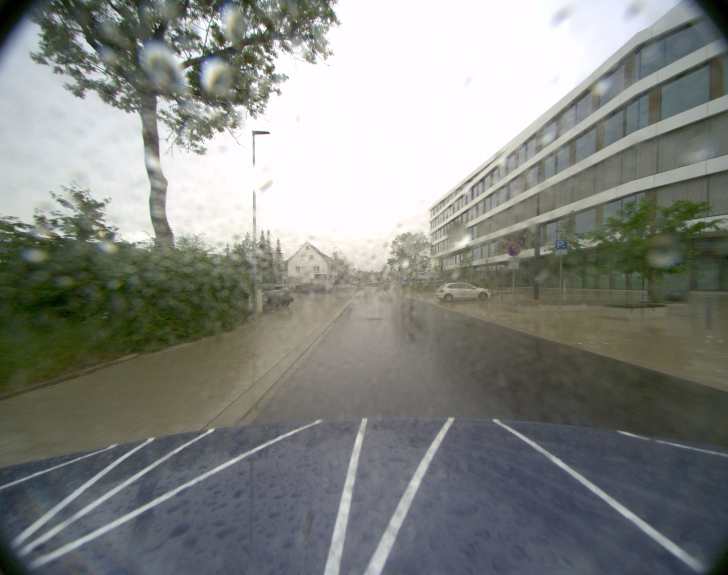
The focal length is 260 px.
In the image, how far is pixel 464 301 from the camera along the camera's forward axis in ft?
65.6

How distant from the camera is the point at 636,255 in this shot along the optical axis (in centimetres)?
1294

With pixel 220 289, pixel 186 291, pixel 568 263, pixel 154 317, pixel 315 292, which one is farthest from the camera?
pixel 315 292

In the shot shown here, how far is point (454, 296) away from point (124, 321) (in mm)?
18125

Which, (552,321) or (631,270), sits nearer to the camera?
(552,321)

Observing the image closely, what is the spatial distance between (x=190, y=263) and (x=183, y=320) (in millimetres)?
1883

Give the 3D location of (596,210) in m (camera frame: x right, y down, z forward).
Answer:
(23.72, -8.20, 26.26)

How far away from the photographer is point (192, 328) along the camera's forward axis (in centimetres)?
702

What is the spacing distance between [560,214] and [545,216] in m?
2.48

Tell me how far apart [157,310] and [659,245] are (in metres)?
21.0

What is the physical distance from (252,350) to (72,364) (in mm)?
3058

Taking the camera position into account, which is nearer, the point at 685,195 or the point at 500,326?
the point at 500,326

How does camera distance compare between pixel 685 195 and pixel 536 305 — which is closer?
pixel 536 305

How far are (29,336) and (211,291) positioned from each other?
143 inches

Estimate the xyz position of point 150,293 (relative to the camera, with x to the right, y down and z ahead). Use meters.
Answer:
(-4.86, 0.08, 5.77)

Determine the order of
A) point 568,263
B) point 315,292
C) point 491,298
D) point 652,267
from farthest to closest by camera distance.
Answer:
point 315,292
point 568,263
point 491,298
point 652,267

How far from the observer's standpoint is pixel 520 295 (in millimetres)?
20753

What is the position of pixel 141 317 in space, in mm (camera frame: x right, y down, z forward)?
(-4867, 577, 5547)

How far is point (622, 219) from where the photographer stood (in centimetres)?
1419

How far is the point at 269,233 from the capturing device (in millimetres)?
63572

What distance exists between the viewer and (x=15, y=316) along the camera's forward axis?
5.64 metres

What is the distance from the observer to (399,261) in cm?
6335

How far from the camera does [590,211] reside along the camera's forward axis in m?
28.1
